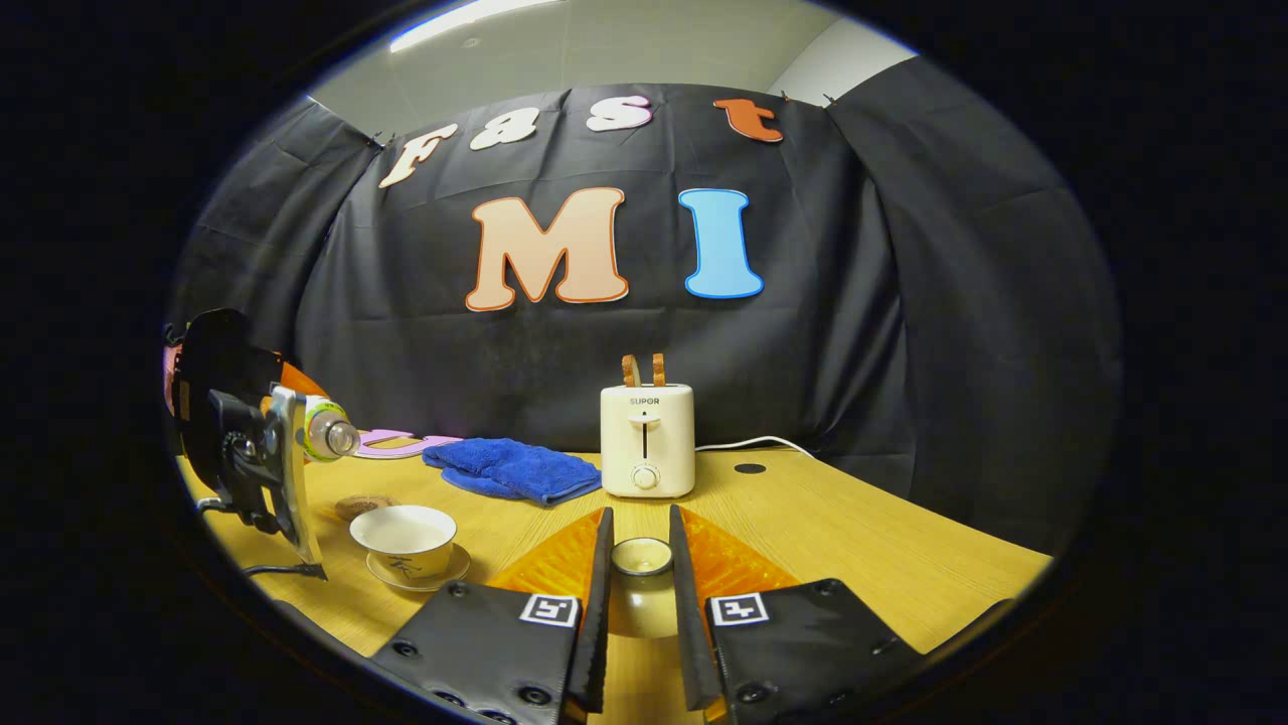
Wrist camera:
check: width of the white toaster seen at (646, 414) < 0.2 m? Yep.
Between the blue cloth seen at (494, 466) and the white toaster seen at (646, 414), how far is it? 0.289 m.
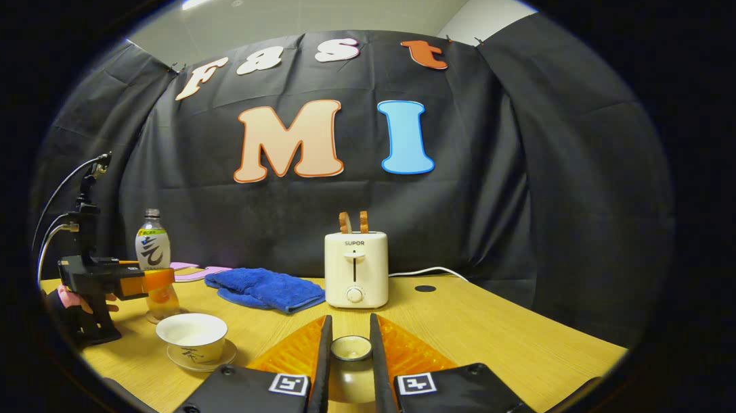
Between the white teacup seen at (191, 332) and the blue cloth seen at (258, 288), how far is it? 0.299 m.
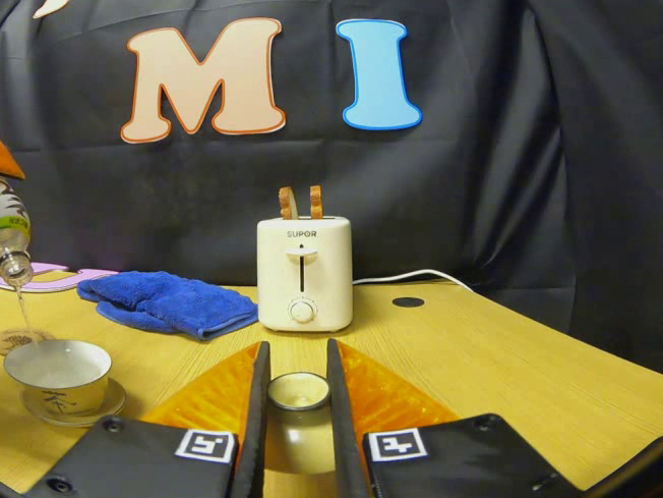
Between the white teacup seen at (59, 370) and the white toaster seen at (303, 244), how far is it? 0.328 m.
